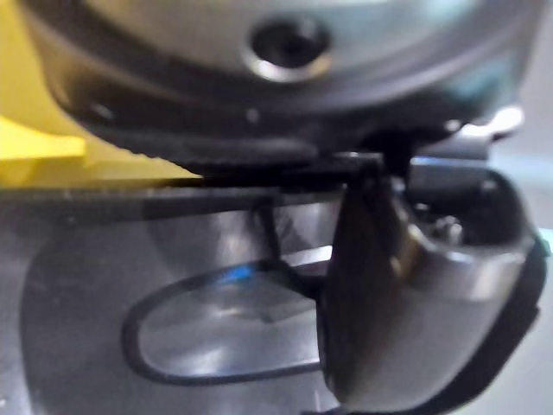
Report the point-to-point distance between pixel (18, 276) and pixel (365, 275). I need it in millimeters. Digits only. 138
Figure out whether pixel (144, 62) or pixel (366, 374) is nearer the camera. pixel (144, 62)
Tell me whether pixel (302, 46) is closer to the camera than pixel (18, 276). yes
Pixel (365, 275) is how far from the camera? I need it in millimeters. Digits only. 62
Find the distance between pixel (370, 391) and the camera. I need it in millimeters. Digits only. 71
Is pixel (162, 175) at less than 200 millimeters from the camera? yes
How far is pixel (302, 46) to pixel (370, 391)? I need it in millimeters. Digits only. 84
